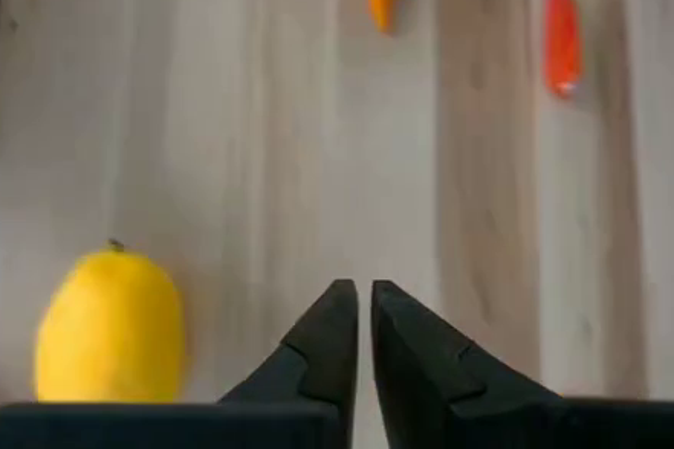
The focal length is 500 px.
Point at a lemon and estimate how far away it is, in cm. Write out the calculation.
Location: (110, 335)
Edge pixels: (42, 323), (182, 323)
Apparent size = 182 − 42 = 140 px
Real size ≈ 4.5 cm
Depth = focal length × real size / apparent size = 500 × 4.5 / 140 = 16.1 cm
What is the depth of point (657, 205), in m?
0.208
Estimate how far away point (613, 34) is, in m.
0.221
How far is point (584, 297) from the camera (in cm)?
20.2
